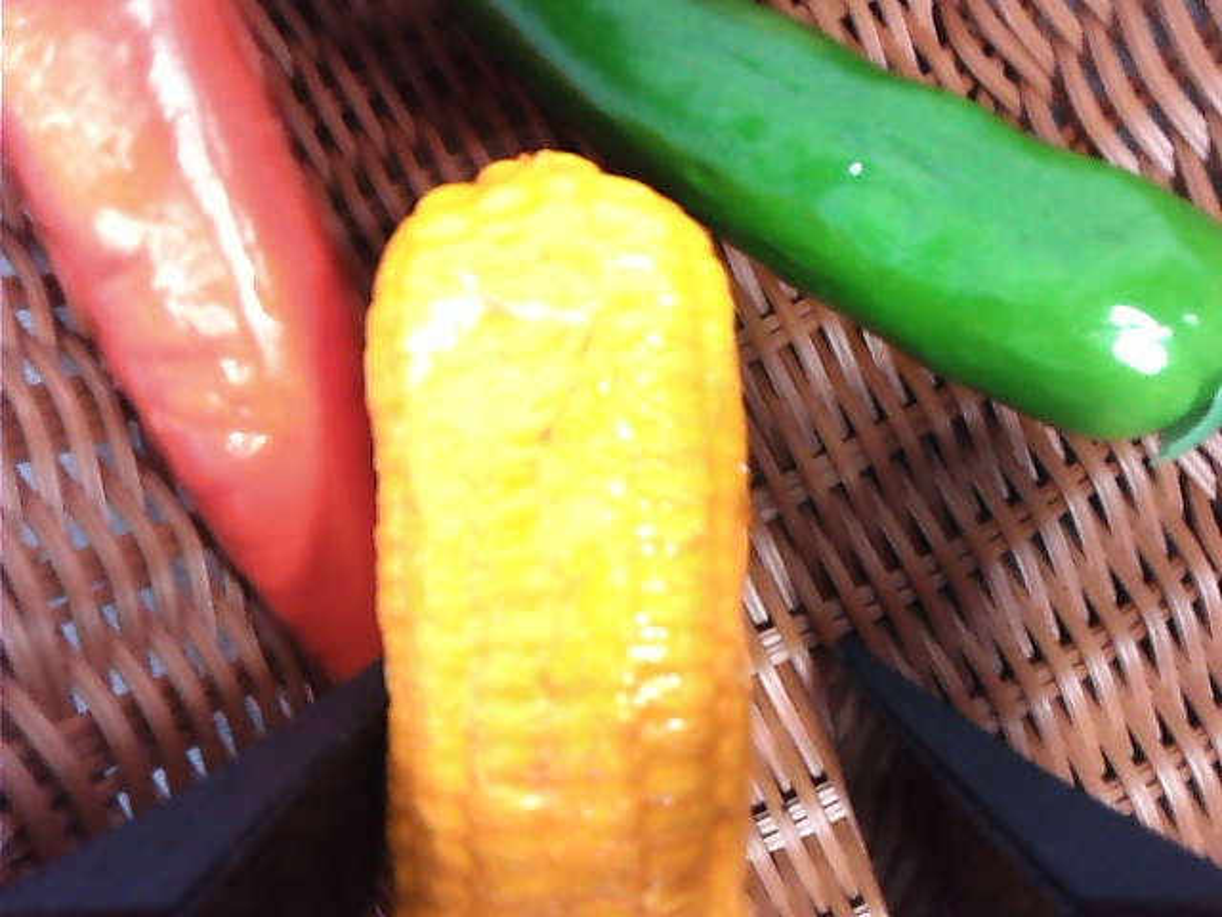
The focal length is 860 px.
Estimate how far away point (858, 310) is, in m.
0.121
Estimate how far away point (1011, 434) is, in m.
0.142
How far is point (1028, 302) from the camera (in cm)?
10.8
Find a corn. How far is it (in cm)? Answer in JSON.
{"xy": [562, 554], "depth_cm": 9.2}
